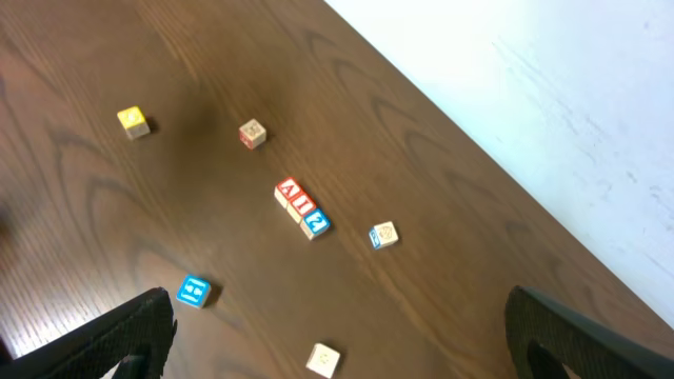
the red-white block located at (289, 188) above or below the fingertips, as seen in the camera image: Above
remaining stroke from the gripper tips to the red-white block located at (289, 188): 38.6 cm
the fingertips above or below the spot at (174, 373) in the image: Above
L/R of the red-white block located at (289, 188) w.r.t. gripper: Left
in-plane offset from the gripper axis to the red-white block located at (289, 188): Left by 6.9 cm, then down by 13.9 cm
